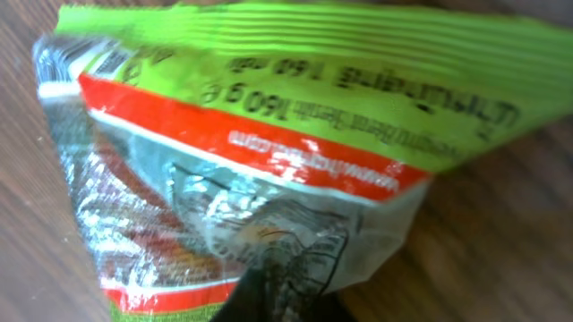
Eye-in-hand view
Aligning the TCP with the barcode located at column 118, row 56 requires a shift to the left.
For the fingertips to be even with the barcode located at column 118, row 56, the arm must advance 3.1cm.
